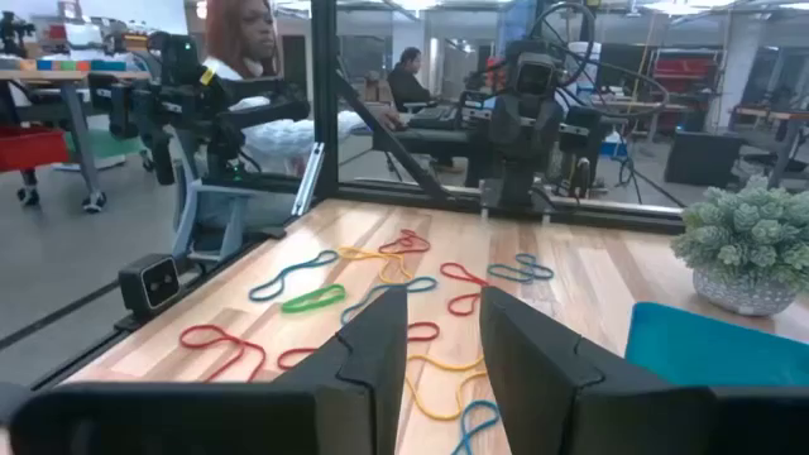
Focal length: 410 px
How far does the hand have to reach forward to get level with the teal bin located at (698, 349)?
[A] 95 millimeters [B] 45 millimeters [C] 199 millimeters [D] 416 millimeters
[C] 199 millimeters

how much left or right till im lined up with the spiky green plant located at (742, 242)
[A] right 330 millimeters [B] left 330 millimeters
[A] right 330 millimeters

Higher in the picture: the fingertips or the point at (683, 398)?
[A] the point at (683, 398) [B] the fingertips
[B] the fingertips

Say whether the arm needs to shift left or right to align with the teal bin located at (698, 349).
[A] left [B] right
[B] right

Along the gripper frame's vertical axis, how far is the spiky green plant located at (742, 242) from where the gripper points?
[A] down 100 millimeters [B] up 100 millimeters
[A] down 100 millimeters

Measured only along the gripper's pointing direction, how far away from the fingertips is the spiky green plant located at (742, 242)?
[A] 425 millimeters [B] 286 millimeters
[B] 286 millimeters

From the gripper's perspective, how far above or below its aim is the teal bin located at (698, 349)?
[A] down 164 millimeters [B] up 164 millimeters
[A] down 164 millimeters

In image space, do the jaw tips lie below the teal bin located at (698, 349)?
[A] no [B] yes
[A] no

